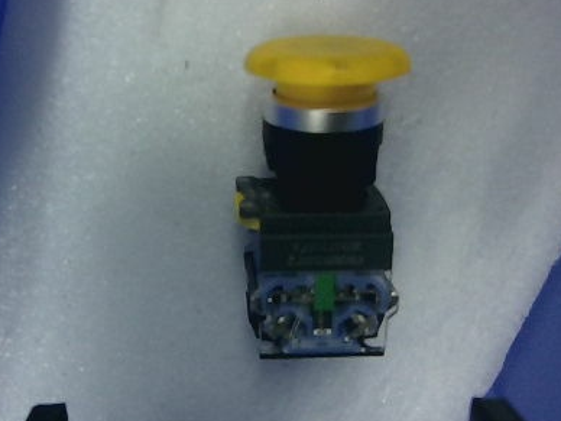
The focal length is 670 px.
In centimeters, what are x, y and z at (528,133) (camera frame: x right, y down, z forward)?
(6.9, -2.2, 19.4)

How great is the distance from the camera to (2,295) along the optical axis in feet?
0.63

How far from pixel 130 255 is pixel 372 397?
0.09m

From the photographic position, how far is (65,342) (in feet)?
0.66

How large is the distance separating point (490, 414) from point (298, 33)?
0.10m

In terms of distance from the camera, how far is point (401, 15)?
18.1 cm

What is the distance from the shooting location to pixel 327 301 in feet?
0.56

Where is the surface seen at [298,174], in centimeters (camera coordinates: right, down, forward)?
(0.4, -0.9, 16.0)

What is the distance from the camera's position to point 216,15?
0.17 meters

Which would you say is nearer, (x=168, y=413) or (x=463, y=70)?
(x=463, y=70)

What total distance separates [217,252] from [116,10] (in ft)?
0.24

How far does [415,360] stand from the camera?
8.40 inches

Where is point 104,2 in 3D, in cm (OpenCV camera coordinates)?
(-4.6, -5.5, 17.1)

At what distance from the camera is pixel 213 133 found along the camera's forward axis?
18.5 centimetres

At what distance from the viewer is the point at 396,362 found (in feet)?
0.70

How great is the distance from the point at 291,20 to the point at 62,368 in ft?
0.40

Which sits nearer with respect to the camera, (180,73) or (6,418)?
(180,73)

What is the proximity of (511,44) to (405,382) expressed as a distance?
105mm

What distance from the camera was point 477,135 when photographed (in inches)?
7.59

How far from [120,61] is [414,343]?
121 mm
